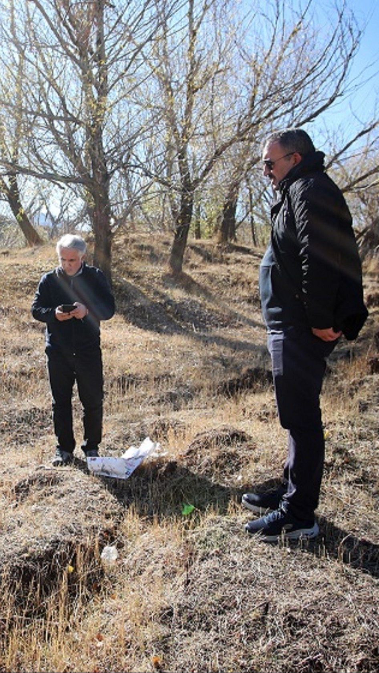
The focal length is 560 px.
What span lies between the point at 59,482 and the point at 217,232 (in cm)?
1739

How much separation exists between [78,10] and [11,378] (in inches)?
291

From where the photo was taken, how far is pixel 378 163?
2092 cm

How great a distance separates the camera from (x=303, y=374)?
298cm

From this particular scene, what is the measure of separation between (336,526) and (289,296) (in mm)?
1438

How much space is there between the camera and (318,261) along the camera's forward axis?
2771 mm

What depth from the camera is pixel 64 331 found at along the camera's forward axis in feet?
14.7

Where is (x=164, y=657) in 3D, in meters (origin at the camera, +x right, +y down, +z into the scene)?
(-0.11, 1.37, 2.39)

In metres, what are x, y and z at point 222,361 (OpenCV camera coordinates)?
(0.58, 0.44, 9.97)

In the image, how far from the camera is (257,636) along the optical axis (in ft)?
8.09

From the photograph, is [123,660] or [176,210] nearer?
[123,660]

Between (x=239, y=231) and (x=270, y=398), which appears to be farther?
(x=239, y=231)

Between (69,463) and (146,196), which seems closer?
(69,463)

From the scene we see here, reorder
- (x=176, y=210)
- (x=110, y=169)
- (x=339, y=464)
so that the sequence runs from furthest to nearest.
1. (x=176, y=210)
2. (x=110, y=169)
3. (x=339, y=464)

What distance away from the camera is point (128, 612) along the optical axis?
2660 mm

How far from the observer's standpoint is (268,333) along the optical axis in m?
3.21

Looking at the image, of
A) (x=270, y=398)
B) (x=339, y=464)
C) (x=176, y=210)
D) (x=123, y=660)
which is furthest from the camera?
(x=176, y=210)

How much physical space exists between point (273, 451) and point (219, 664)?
89.8 inches

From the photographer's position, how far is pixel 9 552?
3.21 metres

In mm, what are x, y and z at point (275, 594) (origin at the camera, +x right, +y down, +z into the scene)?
(411, 1233, 2695)

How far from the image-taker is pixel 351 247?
114 inches

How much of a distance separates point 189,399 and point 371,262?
13733 millimetres

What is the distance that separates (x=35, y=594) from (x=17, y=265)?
509 inches
